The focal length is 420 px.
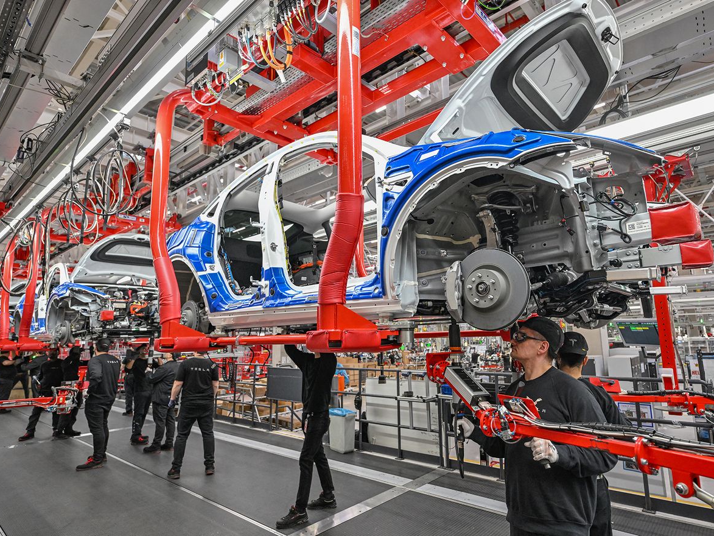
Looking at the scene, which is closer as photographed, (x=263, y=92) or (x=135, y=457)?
(x=263, y=92)

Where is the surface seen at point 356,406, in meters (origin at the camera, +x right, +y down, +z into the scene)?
(-0.01, 2.02, 6.14)

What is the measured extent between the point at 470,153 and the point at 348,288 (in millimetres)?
1136

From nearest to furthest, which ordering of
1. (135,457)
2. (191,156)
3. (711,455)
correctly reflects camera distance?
(711,455)
(135,457)
(191,156)

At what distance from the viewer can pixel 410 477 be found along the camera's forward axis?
4796mm

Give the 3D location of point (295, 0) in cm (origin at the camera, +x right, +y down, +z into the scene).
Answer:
(-47, -202, 319)

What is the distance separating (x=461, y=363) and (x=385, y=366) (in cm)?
1274

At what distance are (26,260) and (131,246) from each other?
5372 millimetres

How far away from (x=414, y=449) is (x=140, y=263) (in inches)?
236

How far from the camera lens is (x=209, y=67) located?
377cm

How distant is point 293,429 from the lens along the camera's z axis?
27.1 ft

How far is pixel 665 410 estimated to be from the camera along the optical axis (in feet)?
12.7

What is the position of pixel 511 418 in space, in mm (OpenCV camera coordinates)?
(640, 624, 1739)

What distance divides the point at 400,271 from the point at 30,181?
7.22 m

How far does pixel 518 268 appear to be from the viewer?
6.86 feet

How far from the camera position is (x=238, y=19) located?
3442 mm

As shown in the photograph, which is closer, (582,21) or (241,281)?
(582,21)

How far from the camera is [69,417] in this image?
739cm

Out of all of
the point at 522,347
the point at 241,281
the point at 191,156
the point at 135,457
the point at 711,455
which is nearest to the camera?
the point at 711,455

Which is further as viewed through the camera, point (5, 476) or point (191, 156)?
point (191, 156)

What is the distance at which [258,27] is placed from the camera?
344 centimetres

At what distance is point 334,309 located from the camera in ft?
7.75

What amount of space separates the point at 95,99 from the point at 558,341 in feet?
17.0
